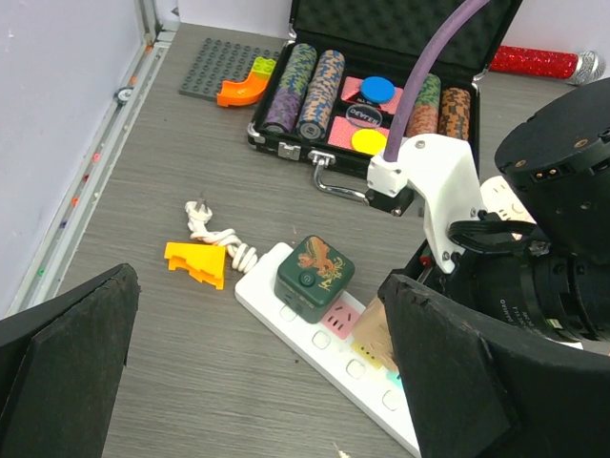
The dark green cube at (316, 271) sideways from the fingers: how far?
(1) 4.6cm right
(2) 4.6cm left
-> 1
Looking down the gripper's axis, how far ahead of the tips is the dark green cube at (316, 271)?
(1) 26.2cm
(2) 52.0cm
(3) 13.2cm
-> 3
